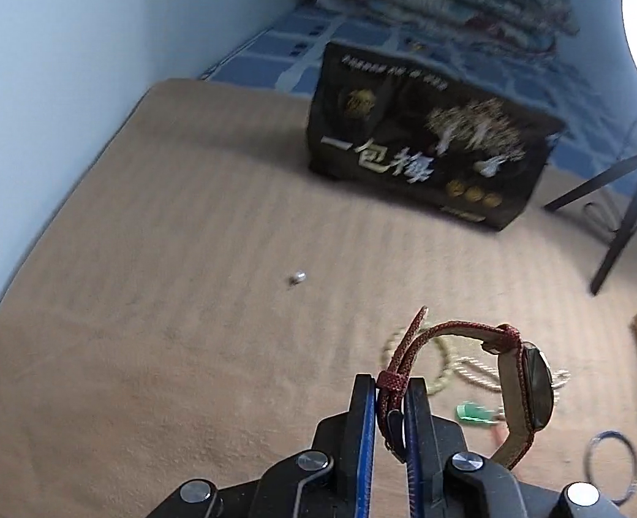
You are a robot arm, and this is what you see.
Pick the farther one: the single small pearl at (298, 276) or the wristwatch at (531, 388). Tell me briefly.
The single small pearl is deeper.
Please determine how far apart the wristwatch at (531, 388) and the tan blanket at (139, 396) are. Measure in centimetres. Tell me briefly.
24.5 cm or so.
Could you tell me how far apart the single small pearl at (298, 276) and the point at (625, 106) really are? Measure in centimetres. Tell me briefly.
roughly 182.4 cm
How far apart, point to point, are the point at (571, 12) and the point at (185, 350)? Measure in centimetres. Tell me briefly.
Close to 115.2 cm.
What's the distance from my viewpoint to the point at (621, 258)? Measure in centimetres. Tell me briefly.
Close to 38.9 cm.
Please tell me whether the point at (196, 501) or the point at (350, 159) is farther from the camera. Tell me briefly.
The more distant is the point at (350, 159).
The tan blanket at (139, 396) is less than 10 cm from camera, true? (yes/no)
No
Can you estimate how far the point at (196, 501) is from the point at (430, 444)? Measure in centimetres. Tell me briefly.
I'd say 5.6 cm.
